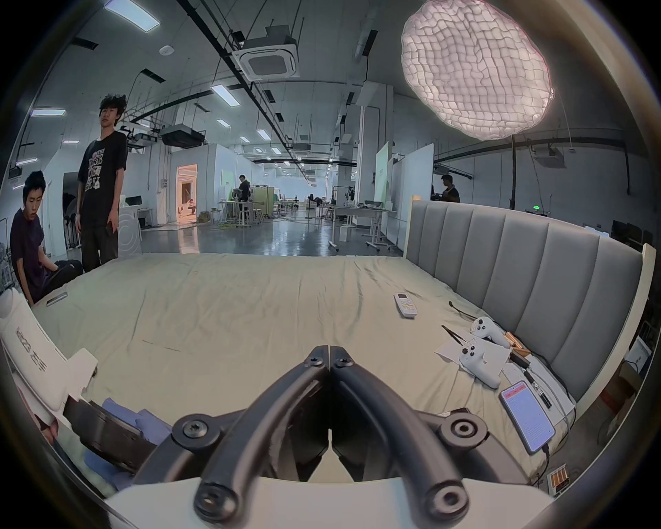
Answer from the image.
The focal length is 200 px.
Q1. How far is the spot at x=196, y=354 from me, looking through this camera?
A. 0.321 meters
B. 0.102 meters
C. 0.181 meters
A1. A

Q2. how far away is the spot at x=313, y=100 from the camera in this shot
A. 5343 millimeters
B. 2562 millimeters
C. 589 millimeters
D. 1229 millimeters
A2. A

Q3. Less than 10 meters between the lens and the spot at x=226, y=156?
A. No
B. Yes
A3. B

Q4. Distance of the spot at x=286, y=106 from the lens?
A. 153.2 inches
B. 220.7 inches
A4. B

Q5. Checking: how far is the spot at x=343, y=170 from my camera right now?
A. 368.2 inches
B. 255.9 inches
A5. B

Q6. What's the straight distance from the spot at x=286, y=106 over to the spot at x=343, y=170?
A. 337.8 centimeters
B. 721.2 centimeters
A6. A

